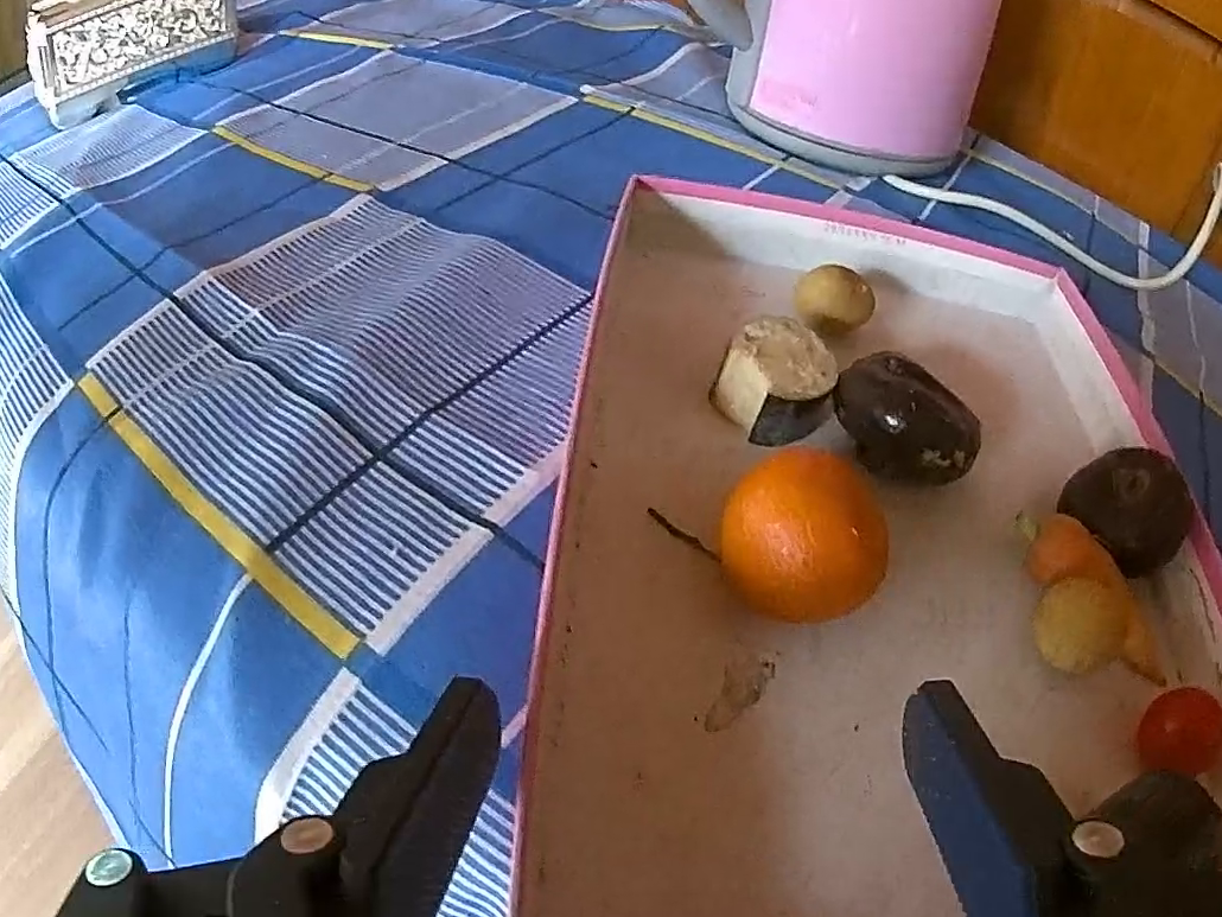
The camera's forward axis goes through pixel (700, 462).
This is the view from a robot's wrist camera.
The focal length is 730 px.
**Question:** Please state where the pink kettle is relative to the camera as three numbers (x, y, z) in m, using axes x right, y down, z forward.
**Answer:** (0.081, -0.231, 0.309)

